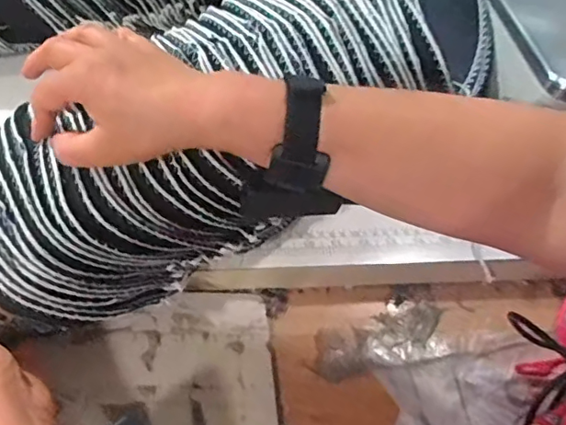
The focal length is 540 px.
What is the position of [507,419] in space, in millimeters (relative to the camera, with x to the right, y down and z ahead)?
(182, 168, 480)

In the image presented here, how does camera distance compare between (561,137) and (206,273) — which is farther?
(206,273)

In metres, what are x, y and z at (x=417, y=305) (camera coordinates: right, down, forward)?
(0.122, 0.085, 0.524)

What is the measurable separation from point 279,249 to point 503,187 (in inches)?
8.48

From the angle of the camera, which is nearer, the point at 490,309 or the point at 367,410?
the point at 367,410

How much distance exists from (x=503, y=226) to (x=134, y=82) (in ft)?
0.798

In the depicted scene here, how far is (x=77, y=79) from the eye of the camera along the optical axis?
1.094 feet

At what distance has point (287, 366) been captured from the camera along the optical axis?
47.4cm

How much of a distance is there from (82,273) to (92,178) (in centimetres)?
6.8

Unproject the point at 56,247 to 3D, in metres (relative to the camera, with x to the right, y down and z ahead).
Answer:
(-0.158, 0.025, 0.364)

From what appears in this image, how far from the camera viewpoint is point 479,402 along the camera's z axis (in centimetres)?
48.3

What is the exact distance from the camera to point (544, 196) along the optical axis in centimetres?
32.7

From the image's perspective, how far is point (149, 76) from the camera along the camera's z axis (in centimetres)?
33.1

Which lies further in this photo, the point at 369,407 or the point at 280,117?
the point at 369,407

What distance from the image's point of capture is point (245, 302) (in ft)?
1.629

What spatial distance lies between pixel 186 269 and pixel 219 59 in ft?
0.556

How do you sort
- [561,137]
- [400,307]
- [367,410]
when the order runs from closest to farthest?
1. [561,137]
2. [367,410]
3. [400,307]

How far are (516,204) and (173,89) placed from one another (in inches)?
8.53

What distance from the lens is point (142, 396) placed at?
0.431m

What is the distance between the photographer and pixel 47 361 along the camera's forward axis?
0.428 meters

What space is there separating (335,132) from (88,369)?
0.918 ft

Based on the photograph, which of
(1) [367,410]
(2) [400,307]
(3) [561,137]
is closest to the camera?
(3) [561,137]

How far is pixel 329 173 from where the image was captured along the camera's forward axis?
0.349 meters
